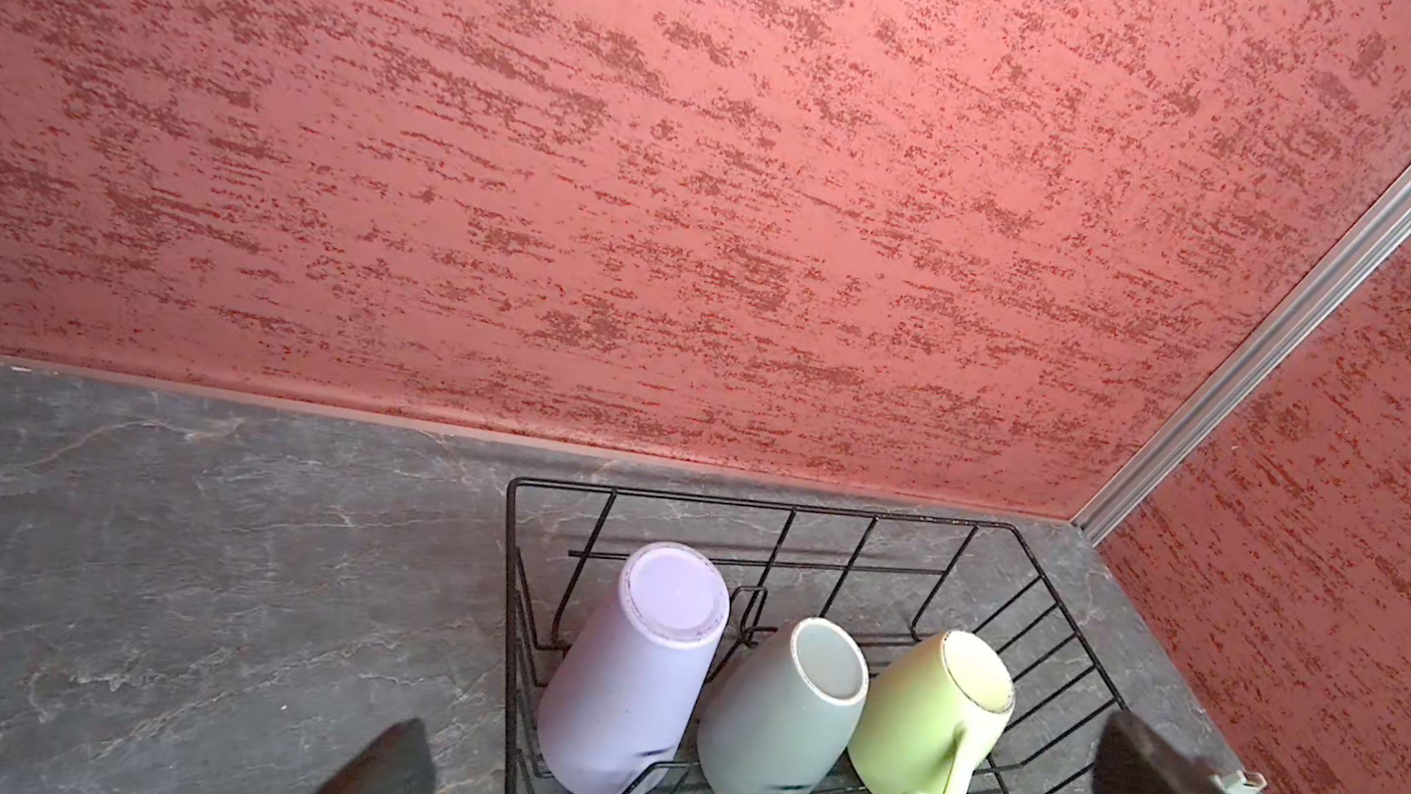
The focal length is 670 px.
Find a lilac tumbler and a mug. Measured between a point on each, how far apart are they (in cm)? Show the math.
Lilac tumbler: pixel (625, 684), depth ~ 33.4 cm
Mug: pixel (938, 709), depth ~ 42.5 cm
Gap in the image plane ~ 18.8 cm
Depth gap = 42.5 - 33.4 = 9.1 cm
Straight-line distance = sqrt(gap in the image plane**2 + depth gap**2) = sqrt(18.8**2 + 9.1**2) = 20.9 cm
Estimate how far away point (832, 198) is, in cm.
53.7
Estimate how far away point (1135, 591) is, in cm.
91.1
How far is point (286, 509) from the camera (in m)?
0.448
